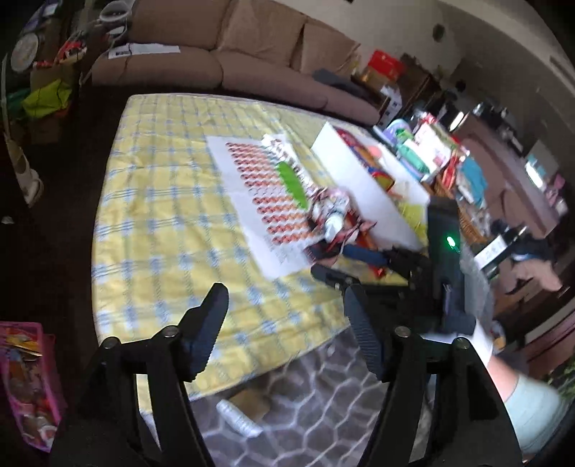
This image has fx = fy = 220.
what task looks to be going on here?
handling items on a table
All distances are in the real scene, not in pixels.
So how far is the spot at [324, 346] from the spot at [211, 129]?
Roughly 37.2 cm.
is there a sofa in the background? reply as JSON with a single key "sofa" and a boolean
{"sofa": true}
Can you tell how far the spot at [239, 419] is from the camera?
That's 11.3 cm.
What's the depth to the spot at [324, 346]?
About 19.5 cm from the camera.
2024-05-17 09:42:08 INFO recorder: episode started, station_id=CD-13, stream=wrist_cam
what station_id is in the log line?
The station_id is CD-13.
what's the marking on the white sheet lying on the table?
rows of small red shapes
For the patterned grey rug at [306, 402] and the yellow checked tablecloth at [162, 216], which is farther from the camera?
Probably the yellow checked tablecloth.
